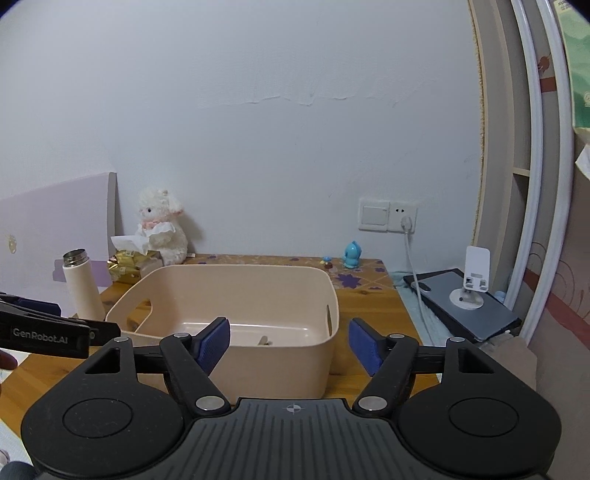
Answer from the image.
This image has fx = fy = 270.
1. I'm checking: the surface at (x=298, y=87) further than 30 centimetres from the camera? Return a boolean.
True
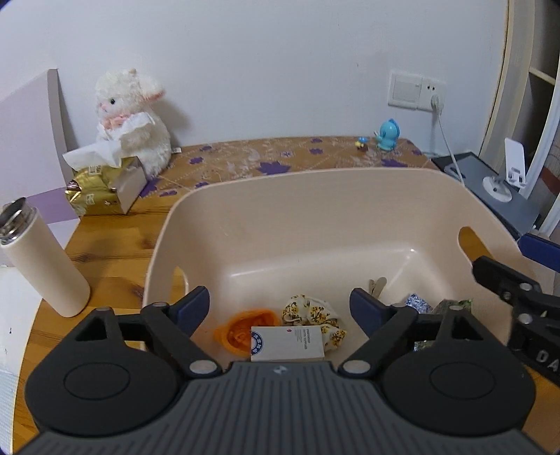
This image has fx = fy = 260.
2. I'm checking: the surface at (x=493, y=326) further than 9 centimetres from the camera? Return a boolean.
True
